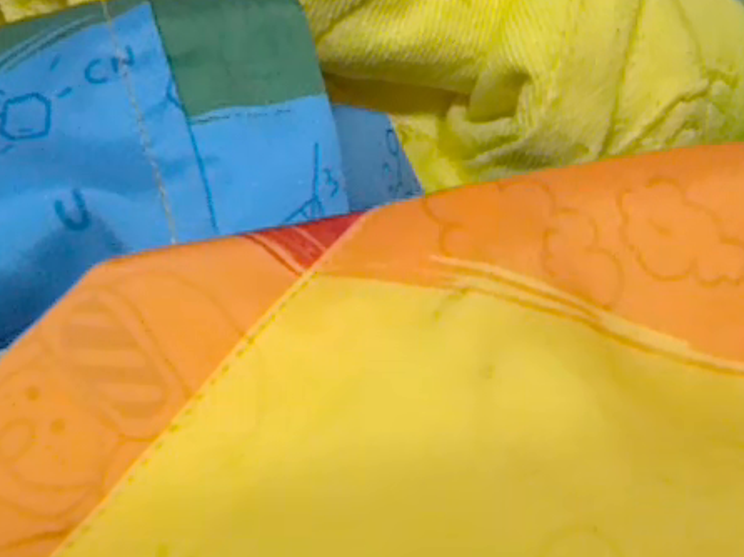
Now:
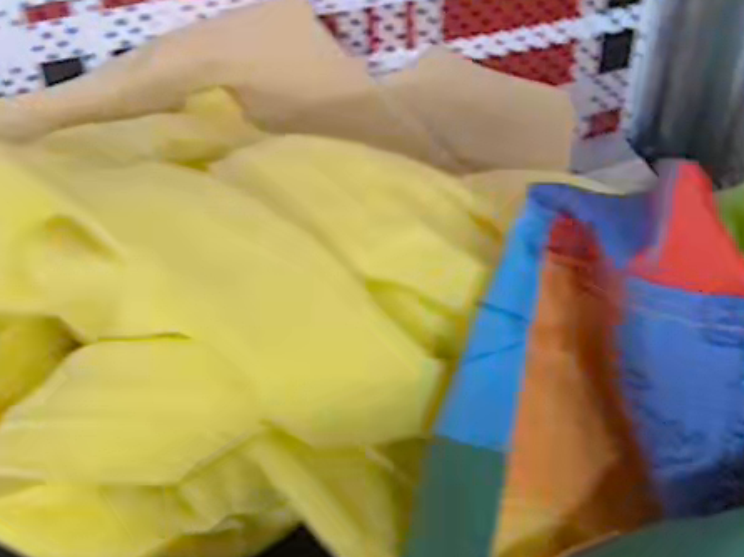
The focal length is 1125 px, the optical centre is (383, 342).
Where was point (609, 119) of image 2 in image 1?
hidden
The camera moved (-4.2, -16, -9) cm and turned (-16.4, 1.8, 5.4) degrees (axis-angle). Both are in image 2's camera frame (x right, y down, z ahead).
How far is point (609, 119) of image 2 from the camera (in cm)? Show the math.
Match in image 1: hidden, so can't triangulate
Depth ≈ 57.5 cm
